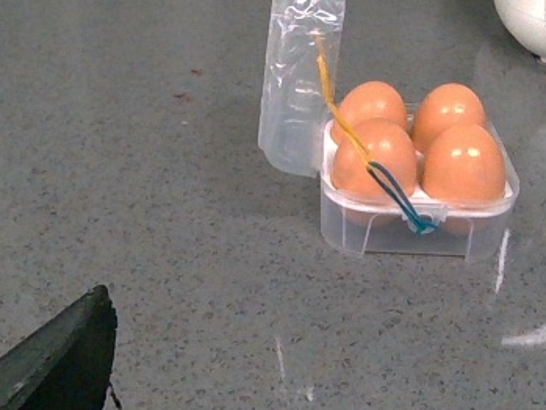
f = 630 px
Depth of the spot at 49,271 from the viewer (cm)? A rough figure will do. Write numbers in words. -> thirty-one centimetres
Which is at a greater distance from the camera, the spot at 72,257 or the spot at 524,60? -> the spot at 524,60
Checking: how far is the spot at 407,174 from my camera right now (cm)? A rough figure will do. Write numbers in words. -> thirty centimetres
Can you tell how far the spot at 531,212 is from the camera (cm)? A rough figure will do. Write numbers in words. -> thirty-five centimetres
Could you estimate how far the spot at 388,357 is from the camera (cm)? A rough figure will do. Write numbers in words. -> twenty-seven centimetres
